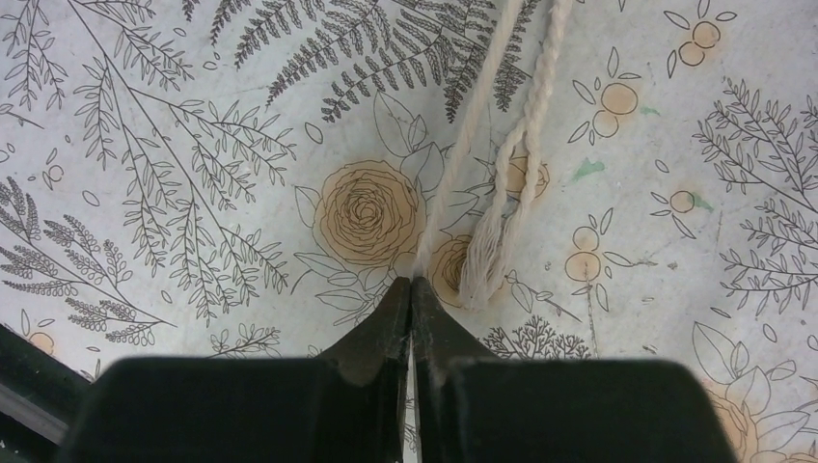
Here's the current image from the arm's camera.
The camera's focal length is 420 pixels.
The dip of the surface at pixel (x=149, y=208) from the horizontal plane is 0 degrees.
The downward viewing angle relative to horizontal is 86 degrees.
